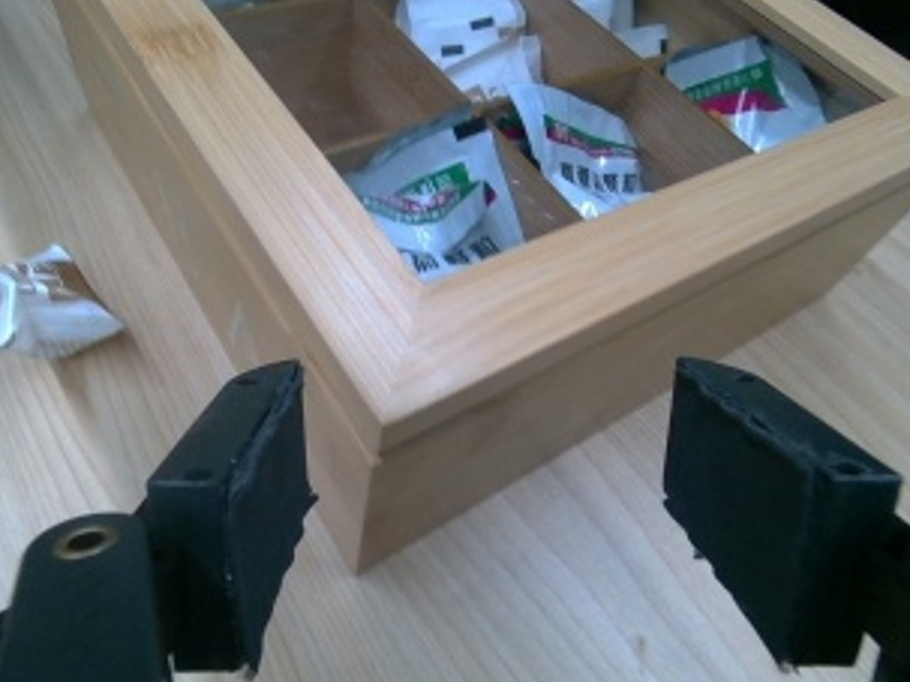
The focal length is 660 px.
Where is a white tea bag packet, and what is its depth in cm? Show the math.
Position in the image: (31, 292)
Edge pixels: (4, 267), (30, 356)
Apparent size = √((30 - 4)² + (356 - 267)²) = 93 px
Physical size ≈ 2.8 cm
Distance from the camera = focal length × physical size / apparent size = 660 × 2.8 / 93 = 19.9 cm
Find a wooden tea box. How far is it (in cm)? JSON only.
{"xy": [479, 365], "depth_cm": 12.1}
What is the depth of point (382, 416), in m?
0.112
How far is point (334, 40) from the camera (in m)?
0.222
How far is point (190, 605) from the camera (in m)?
0.070
